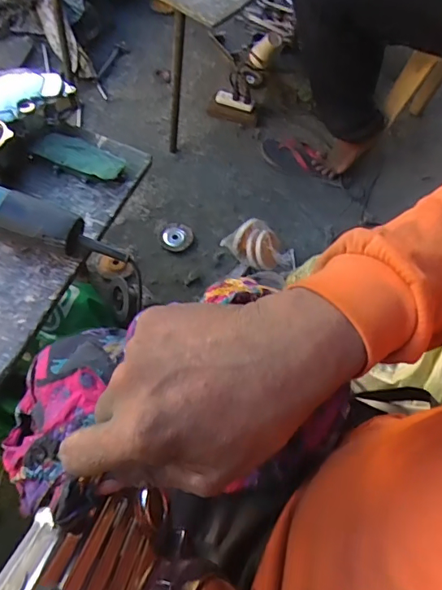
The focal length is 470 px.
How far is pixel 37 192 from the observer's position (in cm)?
71.2

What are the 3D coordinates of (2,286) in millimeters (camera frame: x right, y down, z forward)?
(-295, -11, 623)

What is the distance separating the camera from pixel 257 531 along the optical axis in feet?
1.283

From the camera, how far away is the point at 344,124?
1287 millimetres

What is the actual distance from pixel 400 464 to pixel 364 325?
0.423 feet

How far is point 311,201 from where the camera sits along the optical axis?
132.2cm

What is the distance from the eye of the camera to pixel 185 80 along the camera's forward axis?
163.8cm

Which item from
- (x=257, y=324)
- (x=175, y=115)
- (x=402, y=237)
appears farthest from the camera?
(x=175, y=115)

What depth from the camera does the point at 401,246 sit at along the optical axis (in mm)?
283

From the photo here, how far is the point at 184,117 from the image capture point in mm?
1488

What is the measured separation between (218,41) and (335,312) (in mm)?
1884

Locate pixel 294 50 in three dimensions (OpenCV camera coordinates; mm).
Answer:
(284, -945, 1830)

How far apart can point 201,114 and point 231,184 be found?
0.316 meters

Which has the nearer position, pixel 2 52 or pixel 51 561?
pixel 51 561

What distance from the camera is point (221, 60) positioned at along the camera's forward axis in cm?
177.8

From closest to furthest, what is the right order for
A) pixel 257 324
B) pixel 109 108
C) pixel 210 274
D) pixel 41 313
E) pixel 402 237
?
pixel 257 324 < pixel 402 237 < pixel 41 313 < pixel 210 274 < pixel 109 108

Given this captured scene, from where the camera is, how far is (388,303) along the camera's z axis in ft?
0.824

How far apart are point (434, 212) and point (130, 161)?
22.14 inches

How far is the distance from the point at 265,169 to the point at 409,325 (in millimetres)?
1152

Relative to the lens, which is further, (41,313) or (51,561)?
(41,313)

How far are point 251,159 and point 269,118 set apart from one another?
0.248 m

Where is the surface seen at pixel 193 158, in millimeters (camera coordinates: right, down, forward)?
(-81, -404, 1391)

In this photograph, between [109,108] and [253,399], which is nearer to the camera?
[253,399]
